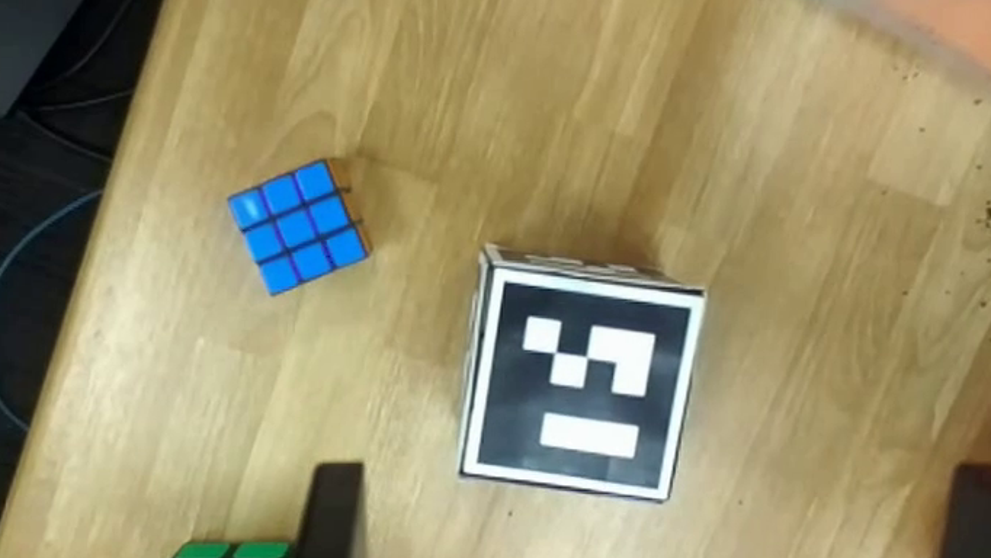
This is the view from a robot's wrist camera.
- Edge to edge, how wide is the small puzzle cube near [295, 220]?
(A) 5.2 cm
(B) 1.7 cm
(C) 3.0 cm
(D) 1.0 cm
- (C) 3.0 cm
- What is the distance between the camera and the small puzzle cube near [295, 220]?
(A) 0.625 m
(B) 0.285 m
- (B) 0.285 m
